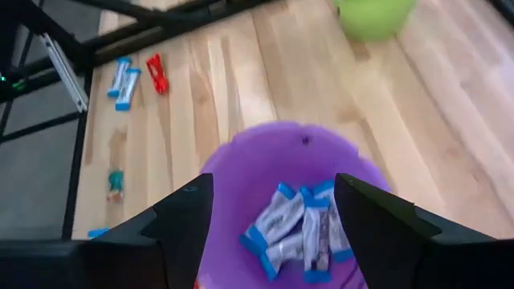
The red candy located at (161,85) is fixed. To meet it, should the purple bucket located at (290,152) go farther from the camera or closer to the camera? Reply with one of those two words. -> farther
In the image, to move the red candy to the purple bucket located at (290,152), is the direction down or up? -> down
On the image's horizontal axis, does the red candy fall left or right of the purple bucket located at (290,152)? -> left
